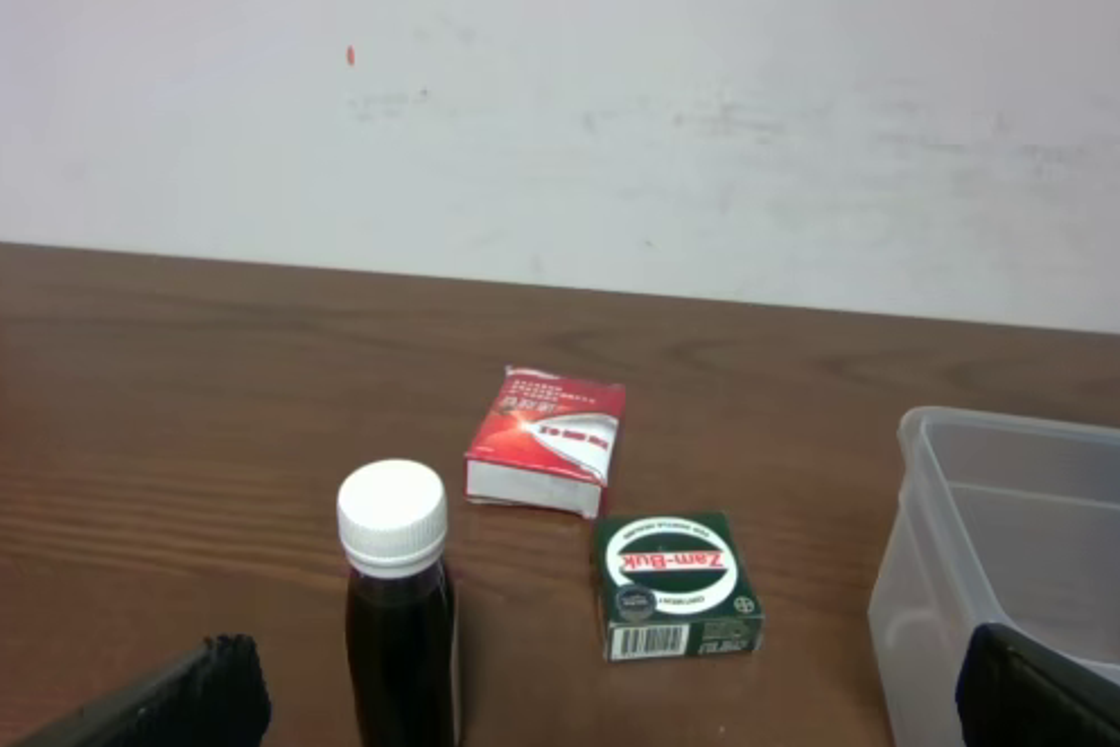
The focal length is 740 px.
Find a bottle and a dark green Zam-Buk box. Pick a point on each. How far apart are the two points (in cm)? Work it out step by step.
Bottle: pixel (400, 619), depth ≈ 20.8 cm
Dark green Zam-Buk box: pixel (676, 594), depth ≈ 29.5 cm
Difference in the image plane ≈ 8.9 cm
Depth difference = 29.5 − 20.8 = 8.7 cm
Total distance = √(difference in the image plane² + depth difference²) = √(8.9² + 8.7²) = 12.4 cm
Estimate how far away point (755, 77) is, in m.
0.53
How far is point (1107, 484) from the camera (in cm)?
29.4
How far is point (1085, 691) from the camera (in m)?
0.07
